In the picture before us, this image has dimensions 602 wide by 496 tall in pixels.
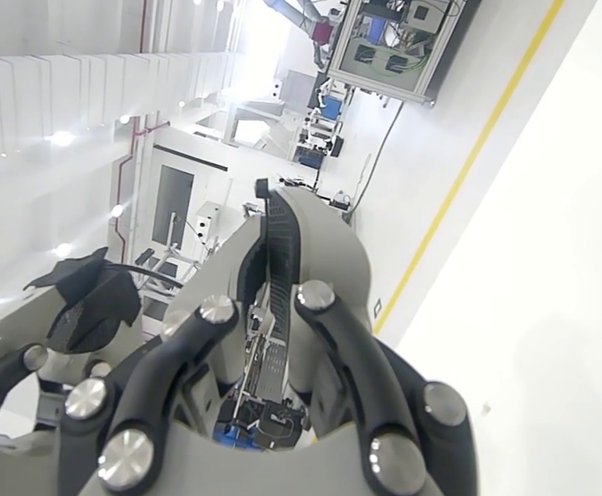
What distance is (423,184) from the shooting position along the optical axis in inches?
105.37

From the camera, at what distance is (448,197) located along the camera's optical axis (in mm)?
2210

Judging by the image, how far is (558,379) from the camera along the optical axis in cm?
27.2

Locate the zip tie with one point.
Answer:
(141, 271)

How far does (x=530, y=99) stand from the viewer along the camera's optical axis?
166.3cm

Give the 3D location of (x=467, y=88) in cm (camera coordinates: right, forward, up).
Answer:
(109.9, 239.1, 108.0)

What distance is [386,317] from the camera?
2654 millimetres

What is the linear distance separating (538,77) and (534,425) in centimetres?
186.4

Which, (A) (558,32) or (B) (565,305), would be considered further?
(A) (558,32)

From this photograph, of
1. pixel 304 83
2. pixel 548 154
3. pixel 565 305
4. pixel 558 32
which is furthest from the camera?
pixel 304 83

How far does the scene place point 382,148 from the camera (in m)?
4.499

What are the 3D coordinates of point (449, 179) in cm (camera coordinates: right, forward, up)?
(90.0, 226.1, 44.0)

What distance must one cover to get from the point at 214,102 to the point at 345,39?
6.139 metres

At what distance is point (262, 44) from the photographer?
766.7 cm

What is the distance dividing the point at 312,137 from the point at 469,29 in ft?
17.555

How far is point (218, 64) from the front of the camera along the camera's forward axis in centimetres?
777.3

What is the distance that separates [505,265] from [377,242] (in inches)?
123.77
